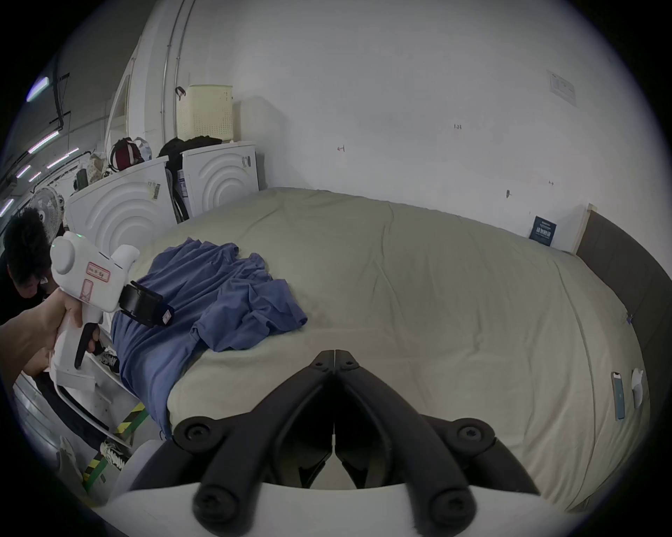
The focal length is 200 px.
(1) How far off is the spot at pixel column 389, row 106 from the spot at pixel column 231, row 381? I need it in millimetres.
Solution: 1246
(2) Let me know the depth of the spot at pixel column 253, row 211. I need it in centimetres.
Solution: 76.3
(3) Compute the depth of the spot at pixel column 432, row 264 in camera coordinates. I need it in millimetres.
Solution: 445
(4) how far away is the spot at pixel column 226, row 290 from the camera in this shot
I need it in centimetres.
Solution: 31.6
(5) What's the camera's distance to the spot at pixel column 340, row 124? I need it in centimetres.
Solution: 96.3
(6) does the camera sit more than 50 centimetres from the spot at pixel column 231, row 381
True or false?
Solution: false
